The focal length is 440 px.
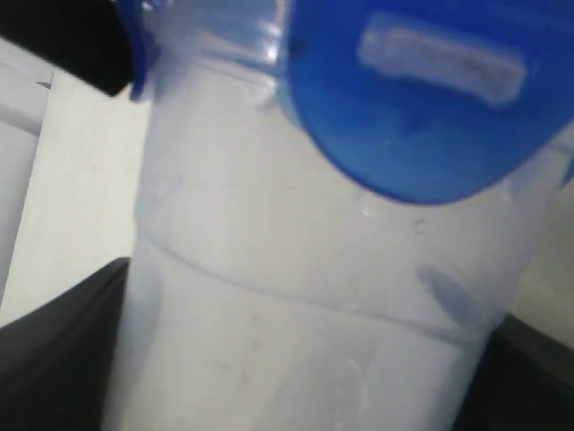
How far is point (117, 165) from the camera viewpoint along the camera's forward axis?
16.44 inches

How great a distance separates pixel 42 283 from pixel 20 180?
0.873ft

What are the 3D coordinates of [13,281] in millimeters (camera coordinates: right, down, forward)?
(-309, 98, 508)

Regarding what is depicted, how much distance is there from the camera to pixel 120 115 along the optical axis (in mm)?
471

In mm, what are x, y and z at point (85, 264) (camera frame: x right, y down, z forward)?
(-169, 59, 377)

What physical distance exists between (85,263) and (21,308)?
13.6 cm

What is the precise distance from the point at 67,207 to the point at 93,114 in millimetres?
134

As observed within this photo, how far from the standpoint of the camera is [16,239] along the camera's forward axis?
571mm

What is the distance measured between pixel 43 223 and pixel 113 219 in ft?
0.650

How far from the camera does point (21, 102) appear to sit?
700mm

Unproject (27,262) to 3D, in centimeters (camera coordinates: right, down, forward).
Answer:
(-28.8, 7.5, 49.8)

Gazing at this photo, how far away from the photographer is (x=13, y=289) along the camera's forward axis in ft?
1.625

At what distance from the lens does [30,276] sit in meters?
0.472

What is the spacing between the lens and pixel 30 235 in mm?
536

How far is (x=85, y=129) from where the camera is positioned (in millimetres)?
545

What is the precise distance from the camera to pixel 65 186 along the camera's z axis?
1.671 ft
